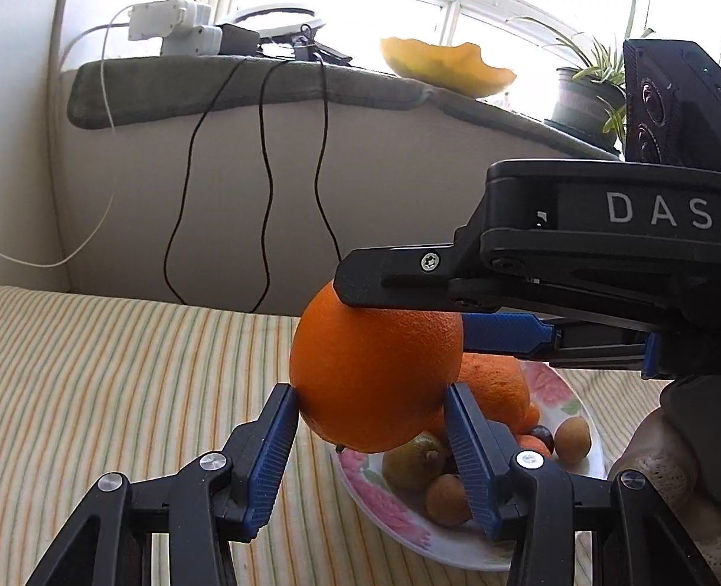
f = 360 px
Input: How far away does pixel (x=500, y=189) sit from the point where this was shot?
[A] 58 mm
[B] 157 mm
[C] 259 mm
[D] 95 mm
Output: A
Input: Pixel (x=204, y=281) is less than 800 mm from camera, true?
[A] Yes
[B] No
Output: A
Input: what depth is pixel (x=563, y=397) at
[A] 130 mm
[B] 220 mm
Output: B
